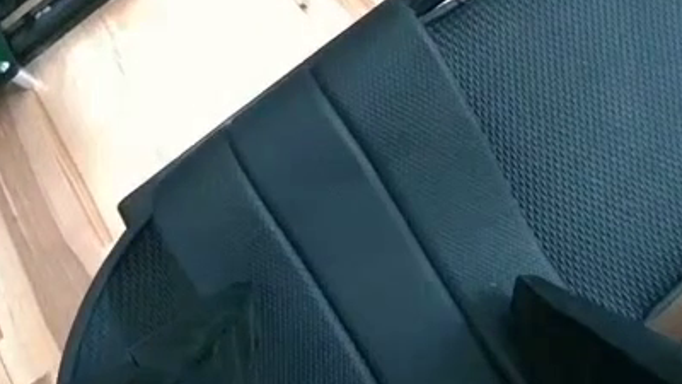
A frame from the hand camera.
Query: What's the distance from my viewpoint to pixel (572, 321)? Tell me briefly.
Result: Looks like 8.5 centimeters.
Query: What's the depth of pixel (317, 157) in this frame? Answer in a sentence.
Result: Pixel (317, 157) sits about 12.4 centimeters away.
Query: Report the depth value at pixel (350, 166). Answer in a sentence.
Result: Pixel (350, 166) sits about 12.2 centimeters away.
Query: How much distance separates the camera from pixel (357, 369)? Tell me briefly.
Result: Close to 11.4 centimeters.
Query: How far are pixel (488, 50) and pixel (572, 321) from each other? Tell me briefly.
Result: Somewhere around 7.1 centimeters.
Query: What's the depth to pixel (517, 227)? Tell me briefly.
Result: Maybe 11.6 centimeters.
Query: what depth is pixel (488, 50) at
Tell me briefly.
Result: Depth: 13.2 centimeters.
